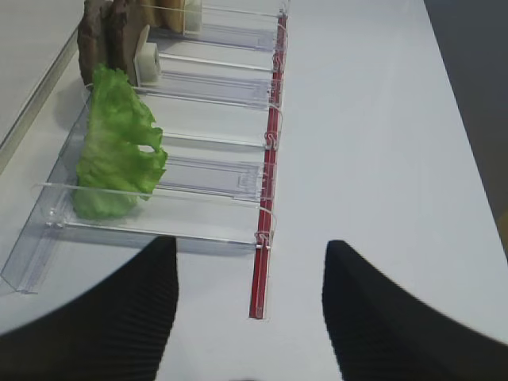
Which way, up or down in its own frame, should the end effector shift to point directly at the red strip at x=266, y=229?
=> down
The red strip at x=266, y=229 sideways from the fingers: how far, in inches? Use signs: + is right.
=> 0.4
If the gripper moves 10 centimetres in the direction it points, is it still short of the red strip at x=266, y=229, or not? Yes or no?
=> Yes.
